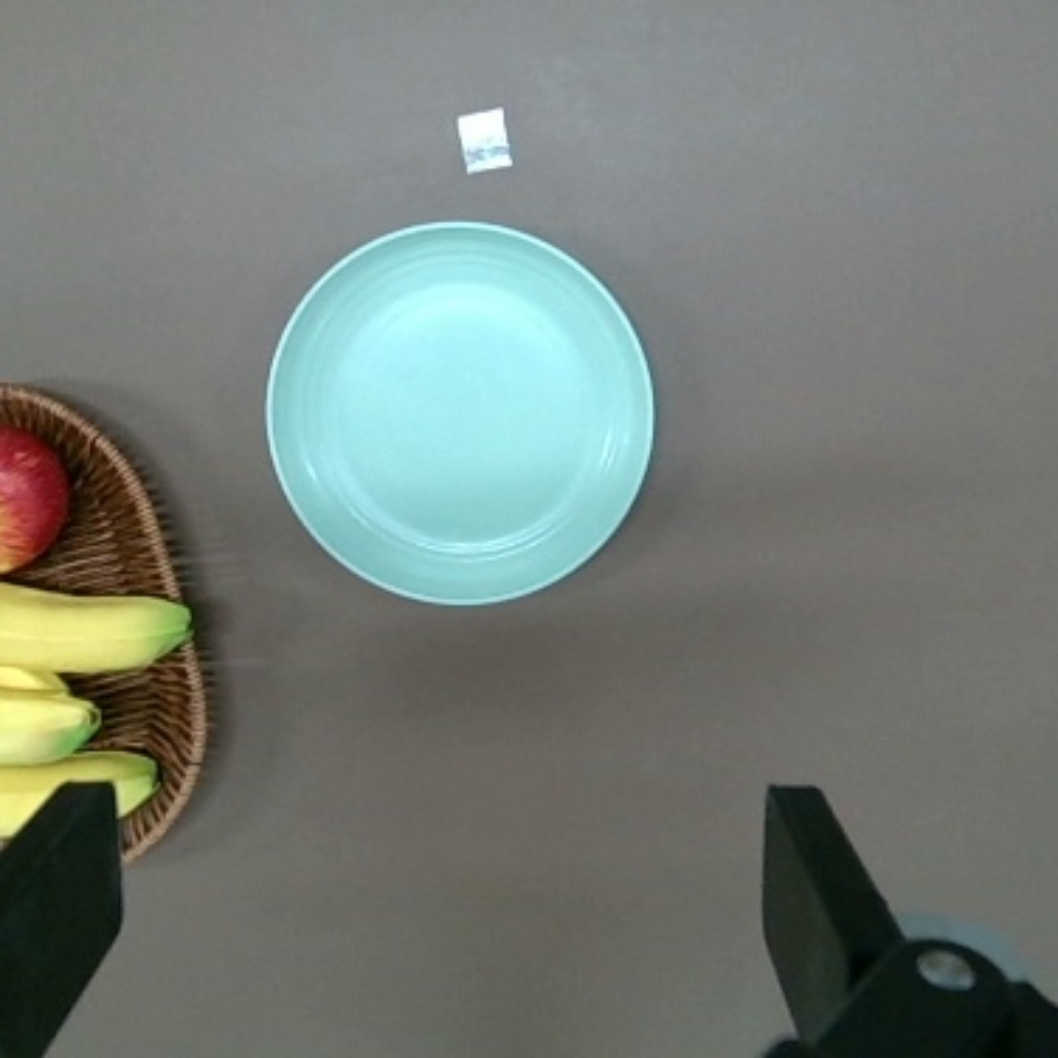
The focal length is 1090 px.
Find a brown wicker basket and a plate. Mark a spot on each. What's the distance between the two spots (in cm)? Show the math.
Brown wicker basket: at (108, 550), depth ≈ 59.1 cm
Plate: at (460, 381), depth ≈ 57.5 cm
Difference across the image ≈ 21.3 cm
Depth difference = 59.1 - 57.5 = 1.6 cm
Straight-line distance = √(difference across the image² + depth difference²) = √(21.3² + 1.6²) = 21.4 cm
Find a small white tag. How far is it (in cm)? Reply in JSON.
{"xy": [485, 130], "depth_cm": 56.5}
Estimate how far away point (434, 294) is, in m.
0.570
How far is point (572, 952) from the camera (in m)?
0.618
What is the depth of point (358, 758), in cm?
60.9
